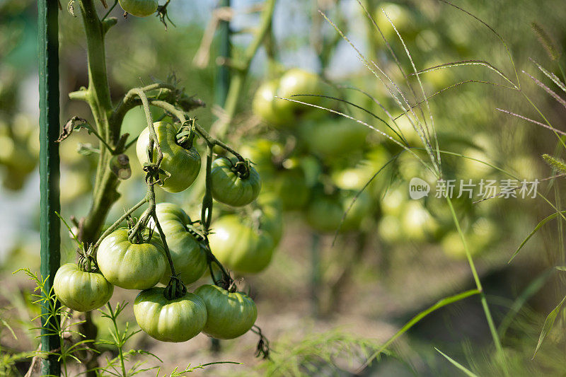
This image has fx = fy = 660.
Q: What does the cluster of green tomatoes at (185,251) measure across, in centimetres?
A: 18.4 centimetres
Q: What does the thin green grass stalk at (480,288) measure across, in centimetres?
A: 0.3 centimetres
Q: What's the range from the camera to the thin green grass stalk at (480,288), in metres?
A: 0.579 metres
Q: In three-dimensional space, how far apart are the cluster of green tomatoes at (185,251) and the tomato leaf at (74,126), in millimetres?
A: 150 millimetres
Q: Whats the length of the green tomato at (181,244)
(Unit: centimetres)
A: 7.4 centimetres
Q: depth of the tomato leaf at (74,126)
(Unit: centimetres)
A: 59.5 centimetres
